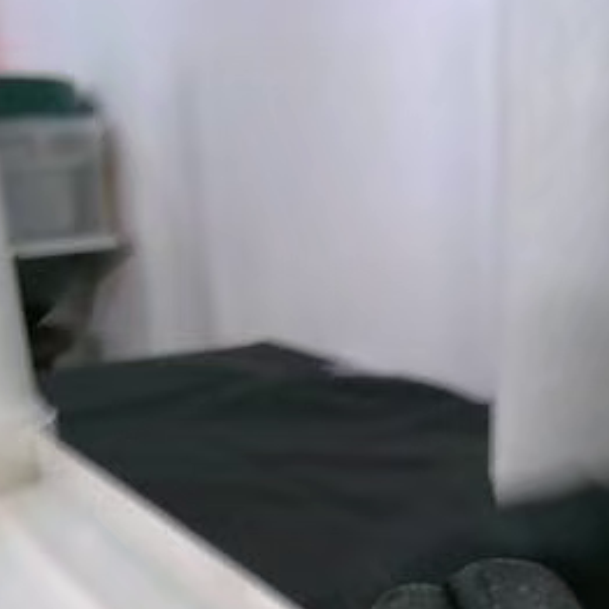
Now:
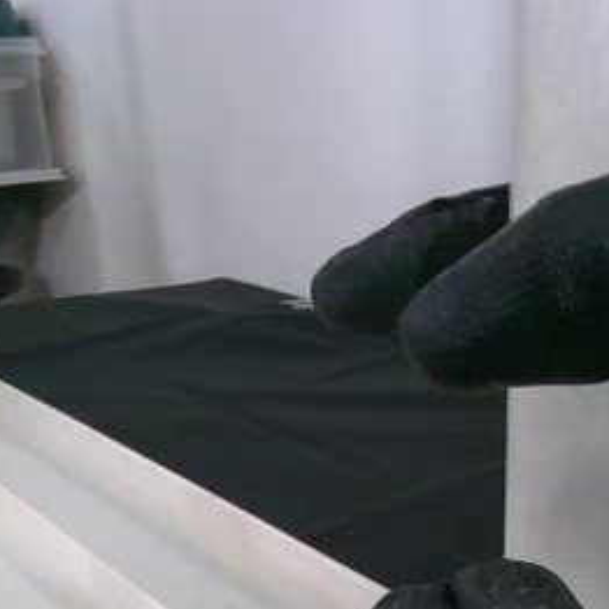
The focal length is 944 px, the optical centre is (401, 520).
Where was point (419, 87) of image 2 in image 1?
[455, 169]
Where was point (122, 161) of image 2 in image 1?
[175, 231]
